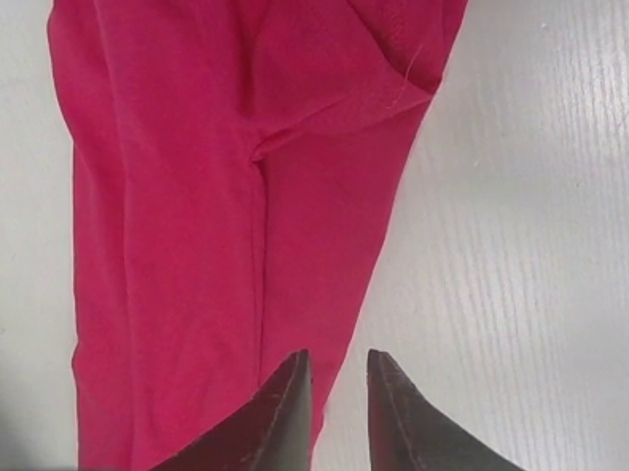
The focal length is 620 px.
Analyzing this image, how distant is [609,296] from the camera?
0.276 meters

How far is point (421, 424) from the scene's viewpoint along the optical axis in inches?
3.70

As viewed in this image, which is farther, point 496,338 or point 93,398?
point 93,398

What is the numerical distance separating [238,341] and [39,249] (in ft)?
0.442

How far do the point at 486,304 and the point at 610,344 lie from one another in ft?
0.199

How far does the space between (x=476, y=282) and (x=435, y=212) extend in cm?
4.0

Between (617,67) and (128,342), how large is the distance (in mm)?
279

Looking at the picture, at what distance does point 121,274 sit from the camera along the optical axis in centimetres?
33.6

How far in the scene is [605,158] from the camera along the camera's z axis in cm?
25.7

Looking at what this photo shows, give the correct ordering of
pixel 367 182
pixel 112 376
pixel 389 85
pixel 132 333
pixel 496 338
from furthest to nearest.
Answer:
pixel 112 376, pixel 132 333, pixel 496 338, pixel 367 182, pixel 389 85

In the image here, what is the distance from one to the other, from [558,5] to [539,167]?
6.4cm

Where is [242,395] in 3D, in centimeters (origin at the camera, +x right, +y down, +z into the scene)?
(-3.9, 8.7, 33.4)

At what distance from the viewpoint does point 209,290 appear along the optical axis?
31.6cm

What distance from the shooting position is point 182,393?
0.345m

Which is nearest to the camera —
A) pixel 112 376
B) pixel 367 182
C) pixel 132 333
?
pixel 367 182

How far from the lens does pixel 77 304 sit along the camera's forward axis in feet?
1.178

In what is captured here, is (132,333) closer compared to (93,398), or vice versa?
(132,333)

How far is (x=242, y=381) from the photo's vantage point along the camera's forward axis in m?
0.332

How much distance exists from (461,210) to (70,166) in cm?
20.5

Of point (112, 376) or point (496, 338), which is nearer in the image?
point (496, 338)

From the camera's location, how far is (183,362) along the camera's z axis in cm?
33.8

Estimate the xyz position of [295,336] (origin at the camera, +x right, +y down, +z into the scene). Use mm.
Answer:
(-10, 52, 315)

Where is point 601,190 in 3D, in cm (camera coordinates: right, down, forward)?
(12.2, -1.9, 26.2)
